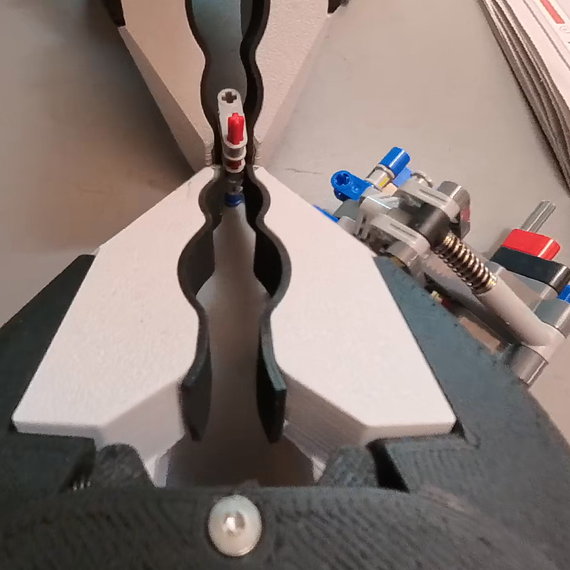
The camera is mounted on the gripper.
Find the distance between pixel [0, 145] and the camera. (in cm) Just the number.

15.9

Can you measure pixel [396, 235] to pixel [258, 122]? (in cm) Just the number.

6.0

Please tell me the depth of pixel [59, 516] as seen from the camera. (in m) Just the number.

0.053

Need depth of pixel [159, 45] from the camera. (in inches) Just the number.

4.7

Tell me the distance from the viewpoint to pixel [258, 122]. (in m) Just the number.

0.140

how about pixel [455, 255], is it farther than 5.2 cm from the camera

Yes

